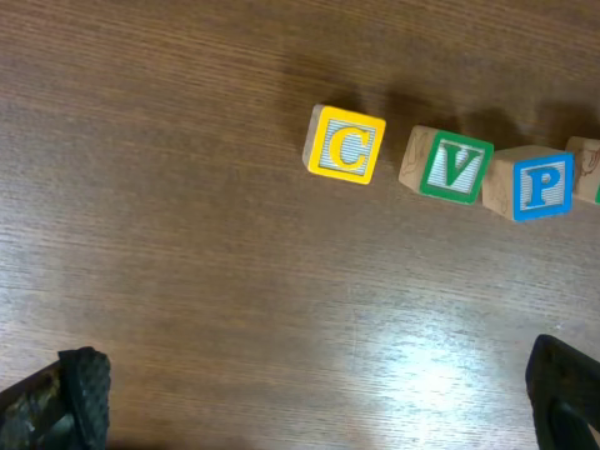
the block located at (345, 131) left-right relation to gripper: right
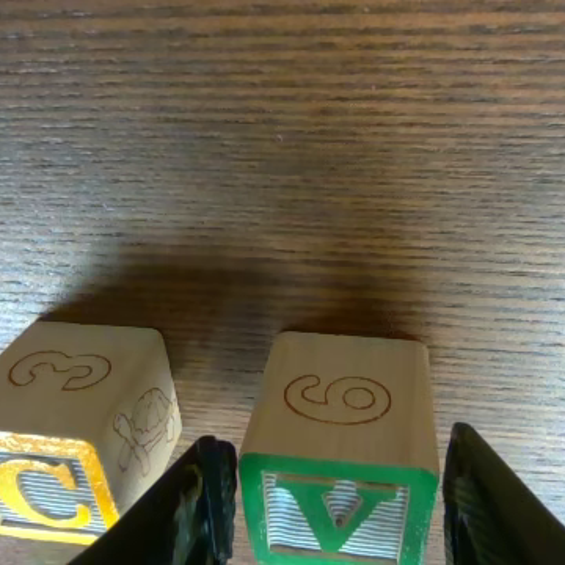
the block located at (57, 433) left-right relation to gripper: left
